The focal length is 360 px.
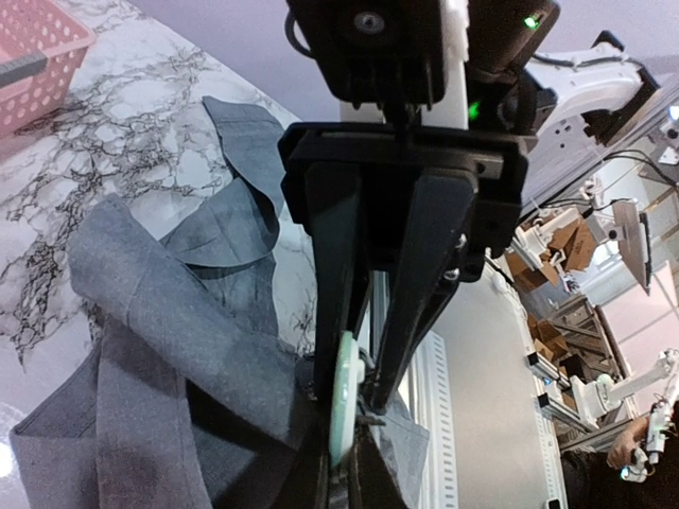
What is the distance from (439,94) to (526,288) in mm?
4501

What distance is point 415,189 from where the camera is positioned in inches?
4.44

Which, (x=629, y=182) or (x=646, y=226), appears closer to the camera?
(x=646, y=226)

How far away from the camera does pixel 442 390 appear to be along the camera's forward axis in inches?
17.41

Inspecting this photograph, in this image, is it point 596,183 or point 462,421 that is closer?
point 462,421

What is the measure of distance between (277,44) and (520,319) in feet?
2.75

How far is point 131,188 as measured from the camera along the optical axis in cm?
27.6

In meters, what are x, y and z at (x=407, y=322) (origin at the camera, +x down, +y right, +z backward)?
(0.022, 0.021, -0.103)

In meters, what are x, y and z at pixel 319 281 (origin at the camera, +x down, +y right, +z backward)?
(0.010, -0.005, -0.114)

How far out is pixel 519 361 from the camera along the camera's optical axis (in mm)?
693

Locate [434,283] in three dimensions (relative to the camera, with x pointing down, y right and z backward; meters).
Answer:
(0.011, 0.029, -0.106)

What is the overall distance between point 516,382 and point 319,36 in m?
0.72

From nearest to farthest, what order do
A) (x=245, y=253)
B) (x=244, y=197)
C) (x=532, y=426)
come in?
(x=245, y=253) → (x=244, y=197) → (x=532, y=426)

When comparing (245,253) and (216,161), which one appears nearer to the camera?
(245,253)

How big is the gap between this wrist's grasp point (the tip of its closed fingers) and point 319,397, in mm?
15

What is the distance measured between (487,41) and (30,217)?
1.007 ft

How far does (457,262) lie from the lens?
5.58 inches

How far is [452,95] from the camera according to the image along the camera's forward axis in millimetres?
122

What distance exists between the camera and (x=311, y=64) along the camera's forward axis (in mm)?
541

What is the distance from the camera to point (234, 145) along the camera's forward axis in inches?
15.52

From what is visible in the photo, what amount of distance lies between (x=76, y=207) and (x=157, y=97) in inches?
7.73

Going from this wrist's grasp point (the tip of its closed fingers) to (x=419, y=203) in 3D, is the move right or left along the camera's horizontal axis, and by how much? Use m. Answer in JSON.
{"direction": "right", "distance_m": 0.026}

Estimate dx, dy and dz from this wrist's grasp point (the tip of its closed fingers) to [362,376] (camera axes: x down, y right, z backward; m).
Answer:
(-0.015, 0.007, -0.008)

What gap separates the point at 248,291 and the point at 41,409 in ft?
0.62

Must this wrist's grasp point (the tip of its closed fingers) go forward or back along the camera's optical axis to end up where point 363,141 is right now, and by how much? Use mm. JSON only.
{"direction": "forward", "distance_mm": 36}

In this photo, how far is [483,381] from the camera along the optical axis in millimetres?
533

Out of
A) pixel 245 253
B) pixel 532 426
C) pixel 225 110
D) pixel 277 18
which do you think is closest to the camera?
pixel 245 253
